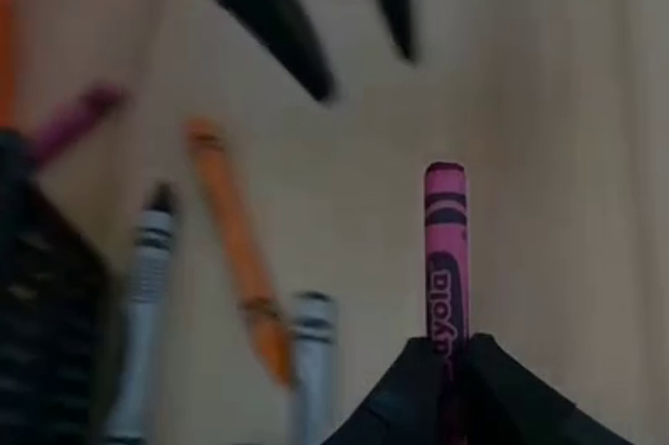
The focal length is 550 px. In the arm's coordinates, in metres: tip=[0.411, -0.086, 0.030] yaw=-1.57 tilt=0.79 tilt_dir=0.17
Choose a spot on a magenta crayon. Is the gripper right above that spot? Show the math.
Magenta crayon: pixel (444, 240)
Going straight down, the gripper lands at: (459, 391)
Error right in the picture: about 0.001 m
Error up in the picture: about 0.021 m
Picture right, in the arm's axes = (cos(yaw), sin(yaw)) = (cos(-1.57), sin(-1.57)) = (0.001, -1.000)
Picture up, in the arm's axes = (-sin(yaw), cos(yaw)) = (1.000, 0.001)
Move = error right * picture right + error up * picture up = 0.001 * (0.001, -1.000) + 0.021 * (1.000, 0.001) = (0.021, -0.001) m
New position = tip + move = (0.411, -0.086) + (0.021, -0.001) = (0.432, -0.087) m
Length of the move = sqrt(0.021^2 + (-0.001)^2) = 0.021 m
Lined up (within 0.02 m)? 0.021 >= 0.02, so no
